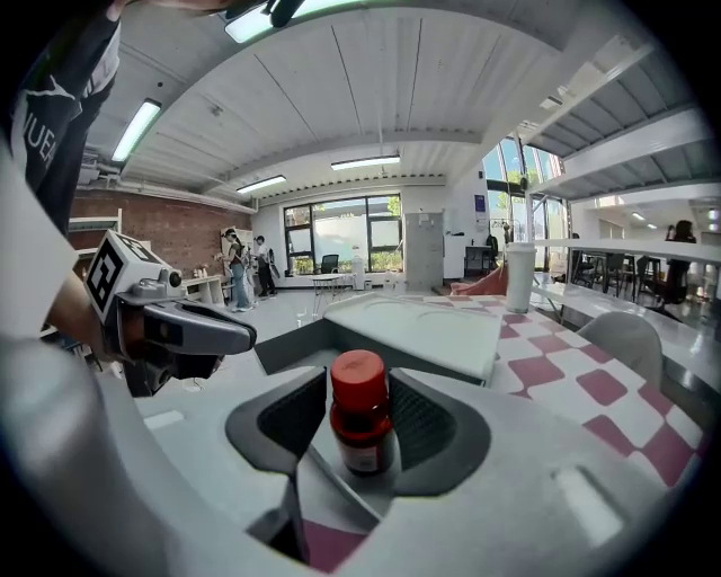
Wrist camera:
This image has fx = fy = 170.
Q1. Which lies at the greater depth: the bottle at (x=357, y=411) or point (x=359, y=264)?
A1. I'd go with point (x=359, y=264).

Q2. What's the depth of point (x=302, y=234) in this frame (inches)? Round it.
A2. Maybe 188 in.

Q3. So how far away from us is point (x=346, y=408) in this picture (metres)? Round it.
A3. Close to 0.08 m.

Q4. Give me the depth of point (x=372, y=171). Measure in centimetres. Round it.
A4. Roughly 361 cm.

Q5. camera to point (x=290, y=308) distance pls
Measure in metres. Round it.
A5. 3.22 m, roughly.

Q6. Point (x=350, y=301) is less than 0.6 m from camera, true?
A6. Yep.

